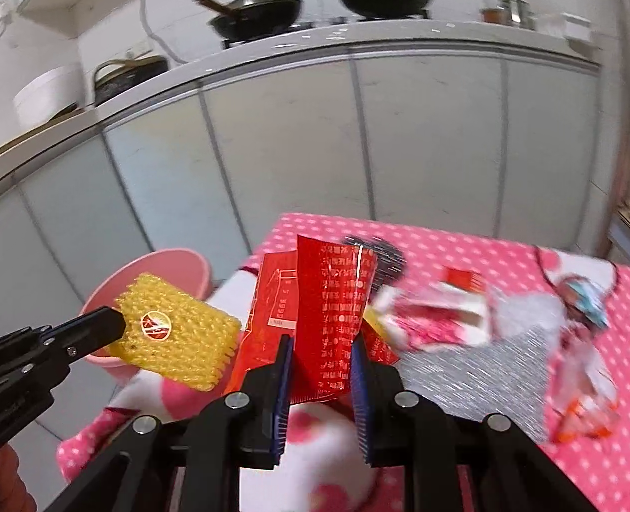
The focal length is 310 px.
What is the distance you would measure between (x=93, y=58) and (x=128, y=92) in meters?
0.908

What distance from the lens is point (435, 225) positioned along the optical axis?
867 millimetres

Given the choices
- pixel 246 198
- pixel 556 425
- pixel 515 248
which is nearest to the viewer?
pixel 556 425

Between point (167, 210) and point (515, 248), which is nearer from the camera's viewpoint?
point (515, 248)

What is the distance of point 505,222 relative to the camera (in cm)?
82.8

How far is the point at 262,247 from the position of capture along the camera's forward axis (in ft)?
1.298

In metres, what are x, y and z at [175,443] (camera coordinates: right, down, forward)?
(-0.037, 0.049, 0.064)

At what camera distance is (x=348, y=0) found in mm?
723

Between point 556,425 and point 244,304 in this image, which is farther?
point 244,304

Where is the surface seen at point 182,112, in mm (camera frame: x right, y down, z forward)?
(-362, -391, 721)

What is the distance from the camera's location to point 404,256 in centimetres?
33.3

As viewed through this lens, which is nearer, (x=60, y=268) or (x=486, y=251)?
(x=486, y=251)

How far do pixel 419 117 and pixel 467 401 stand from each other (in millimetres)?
700

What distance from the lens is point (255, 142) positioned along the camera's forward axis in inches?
30.24

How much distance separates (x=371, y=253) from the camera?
4.78 inches

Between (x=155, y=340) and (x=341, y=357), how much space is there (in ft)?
0.357

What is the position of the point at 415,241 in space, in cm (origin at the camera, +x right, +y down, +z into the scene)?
(11.6, -1.7, 34.4)

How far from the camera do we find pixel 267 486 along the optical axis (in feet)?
0.545

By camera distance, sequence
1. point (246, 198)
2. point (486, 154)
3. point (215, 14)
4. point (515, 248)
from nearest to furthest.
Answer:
point (515, 248)
point (486, 154)
point (246, 198)
point (215, 14)

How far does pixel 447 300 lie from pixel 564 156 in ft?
2.845

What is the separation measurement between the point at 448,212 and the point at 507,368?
0.739 meters

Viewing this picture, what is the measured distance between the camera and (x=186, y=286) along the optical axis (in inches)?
18.20

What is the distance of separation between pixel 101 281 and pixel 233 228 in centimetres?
44.9
